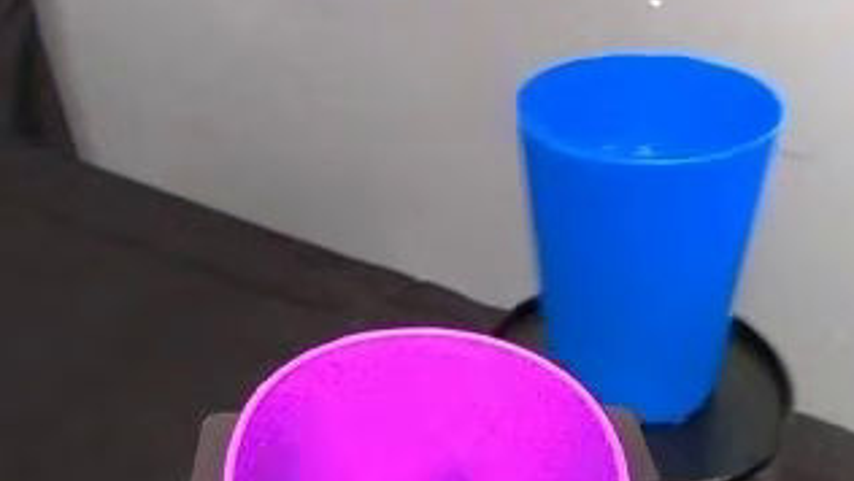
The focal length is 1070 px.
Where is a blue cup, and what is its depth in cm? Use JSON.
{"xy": [647, 222], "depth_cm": 23.9}
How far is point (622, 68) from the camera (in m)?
0.283
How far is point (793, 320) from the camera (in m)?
0.731
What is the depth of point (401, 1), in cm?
81.9
